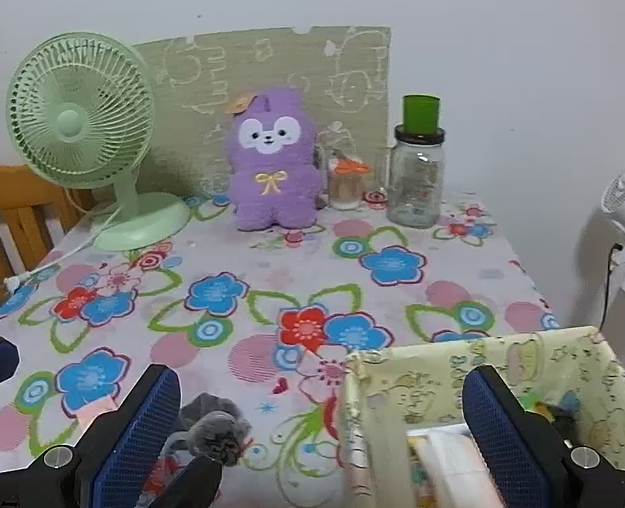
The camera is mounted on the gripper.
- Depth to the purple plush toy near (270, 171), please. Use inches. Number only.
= 22.7
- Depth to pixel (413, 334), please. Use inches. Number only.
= 16.0
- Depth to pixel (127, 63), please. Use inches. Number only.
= 16.9
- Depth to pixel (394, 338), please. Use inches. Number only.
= 15.9
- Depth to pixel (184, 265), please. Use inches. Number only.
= 21.0
